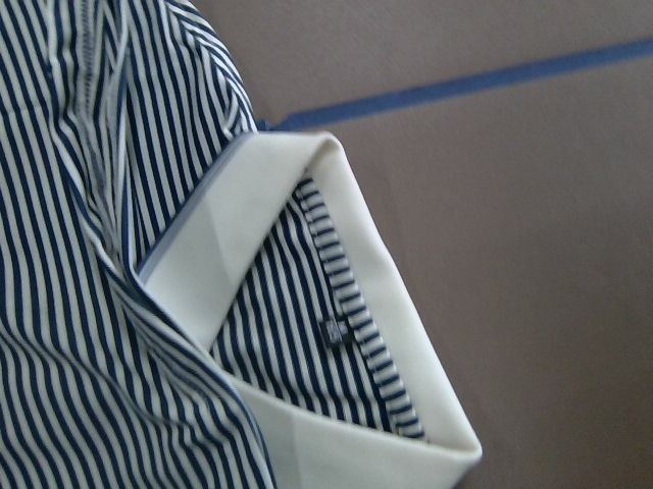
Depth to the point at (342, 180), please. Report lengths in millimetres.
217 millimetres.
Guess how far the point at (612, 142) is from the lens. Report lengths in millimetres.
238 millimetres.
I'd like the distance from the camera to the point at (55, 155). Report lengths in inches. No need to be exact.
9 inches.
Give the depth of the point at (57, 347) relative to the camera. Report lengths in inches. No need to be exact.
8 inches.
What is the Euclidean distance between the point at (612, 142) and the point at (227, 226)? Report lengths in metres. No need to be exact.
0.20 metres.
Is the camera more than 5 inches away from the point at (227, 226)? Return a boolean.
True
